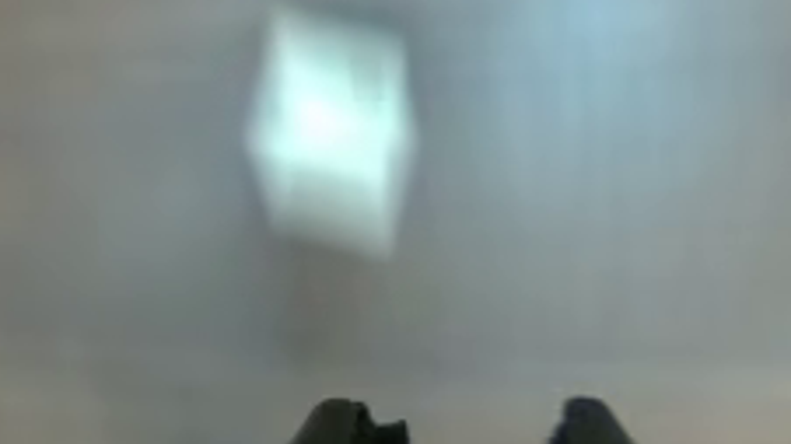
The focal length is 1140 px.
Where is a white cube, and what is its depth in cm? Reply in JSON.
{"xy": [330, 131], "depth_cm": 23.2}
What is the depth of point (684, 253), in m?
0.261
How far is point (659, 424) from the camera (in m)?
0.260
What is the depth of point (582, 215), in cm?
26.1
